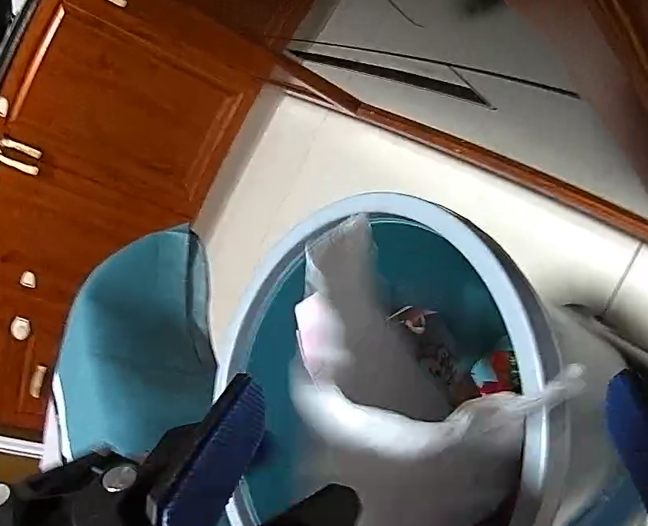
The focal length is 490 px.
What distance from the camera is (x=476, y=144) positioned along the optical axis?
0.583 meters

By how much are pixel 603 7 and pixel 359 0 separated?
0.177m

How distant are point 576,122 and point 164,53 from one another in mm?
1079

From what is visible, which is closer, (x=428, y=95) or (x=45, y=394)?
(x=428, y=95)

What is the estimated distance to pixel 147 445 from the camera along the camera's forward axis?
34.1cm

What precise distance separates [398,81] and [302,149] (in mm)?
721

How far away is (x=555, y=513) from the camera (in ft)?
0.468

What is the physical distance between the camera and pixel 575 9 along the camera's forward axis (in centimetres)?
13.0

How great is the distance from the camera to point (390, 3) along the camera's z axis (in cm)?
24.6

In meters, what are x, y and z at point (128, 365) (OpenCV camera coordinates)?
(-0.189, 0.095, 0.427)

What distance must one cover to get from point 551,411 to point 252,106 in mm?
1249

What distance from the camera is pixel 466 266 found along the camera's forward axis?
263 mm

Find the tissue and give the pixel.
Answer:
(379, 412)

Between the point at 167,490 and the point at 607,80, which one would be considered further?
the point at 607,80

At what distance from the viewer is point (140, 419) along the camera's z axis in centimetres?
36.5

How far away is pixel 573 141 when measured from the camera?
312 mm

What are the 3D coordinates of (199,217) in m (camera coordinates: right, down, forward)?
(-0.353, -0.124, 1.328)
